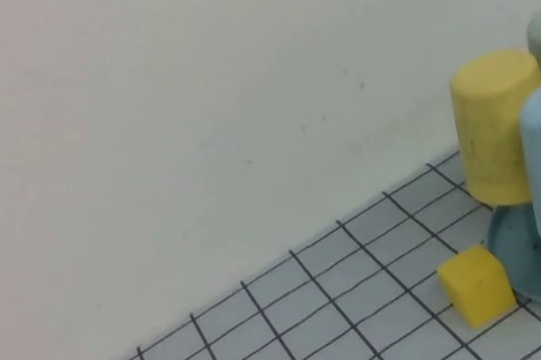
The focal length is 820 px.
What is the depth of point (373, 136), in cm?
76.1
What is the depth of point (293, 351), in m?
0.660
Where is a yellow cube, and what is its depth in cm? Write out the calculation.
Pixel: (474, 277)
Edges: (459, 253), (495, 317)
Span in the image = sqrt((495 - 459)^2 + (317 - 253)^2) = 73 px
Real span ≈ 5.4 cm
Depth = focal length * real span / span in the image = 820 * 5.4 / 73 = 60.7 cm
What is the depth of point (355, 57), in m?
0.719
